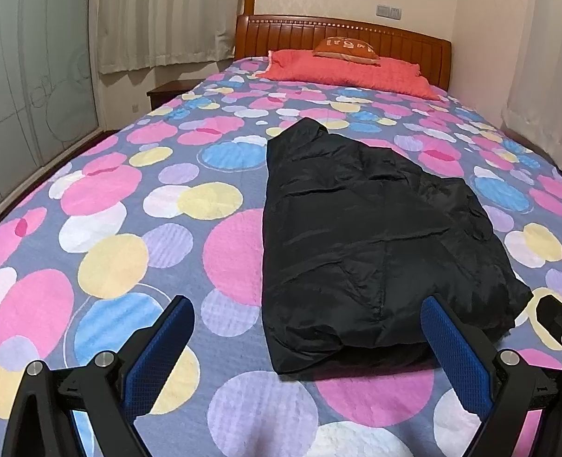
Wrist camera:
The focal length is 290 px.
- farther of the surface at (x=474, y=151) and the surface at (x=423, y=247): the surface at (x=474, y=151)
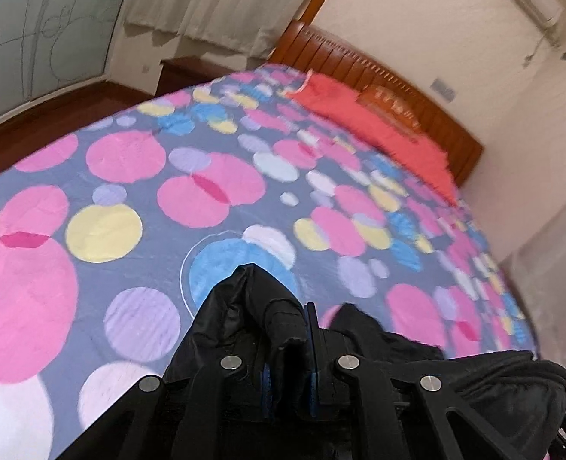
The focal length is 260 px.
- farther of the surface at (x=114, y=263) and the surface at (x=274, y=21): the surface at (x=274, y=21)
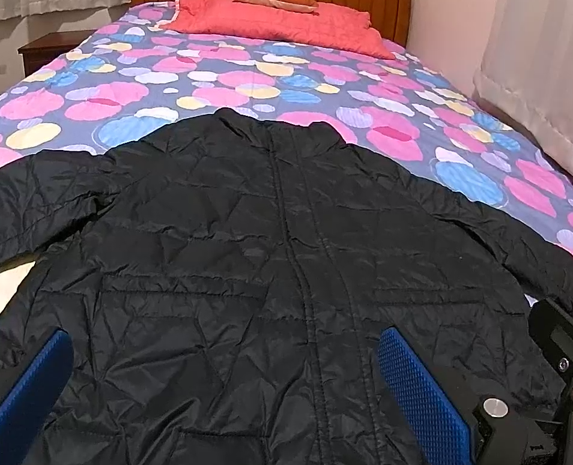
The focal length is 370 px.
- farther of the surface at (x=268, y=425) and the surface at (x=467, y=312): the surface at (x=467, y=312)
